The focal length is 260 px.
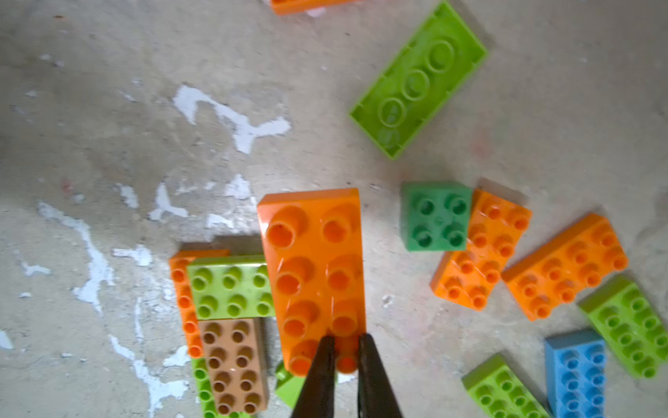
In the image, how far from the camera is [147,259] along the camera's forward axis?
0.550 ft

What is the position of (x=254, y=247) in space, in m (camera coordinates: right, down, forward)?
(-0.048, 0.021, 0.163)

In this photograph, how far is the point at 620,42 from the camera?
127 millimetres

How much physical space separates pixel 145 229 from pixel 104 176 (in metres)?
0.035

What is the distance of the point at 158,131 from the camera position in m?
0.146

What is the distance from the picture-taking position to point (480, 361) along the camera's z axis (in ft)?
0.596

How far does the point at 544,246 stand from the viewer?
0.512 ft

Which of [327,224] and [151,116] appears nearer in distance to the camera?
[327,224]

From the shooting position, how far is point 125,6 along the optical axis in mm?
130

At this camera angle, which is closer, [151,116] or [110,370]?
[151,116]

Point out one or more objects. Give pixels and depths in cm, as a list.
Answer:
- long orange lego brick (315, 258): 8.6 cm
- brown brick (233, 364): 16.1 cm

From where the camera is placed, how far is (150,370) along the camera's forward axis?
191mm

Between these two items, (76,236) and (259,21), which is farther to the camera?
(76,236)

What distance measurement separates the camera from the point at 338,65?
13.4 centimetres

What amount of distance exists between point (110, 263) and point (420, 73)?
206 millimetres

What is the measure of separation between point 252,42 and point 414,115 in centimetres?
8.9

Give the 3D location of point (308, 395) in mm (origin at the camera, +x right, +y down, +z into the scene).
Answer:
(-6, 44, 70)

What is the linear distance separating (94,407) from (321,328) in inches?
8.62
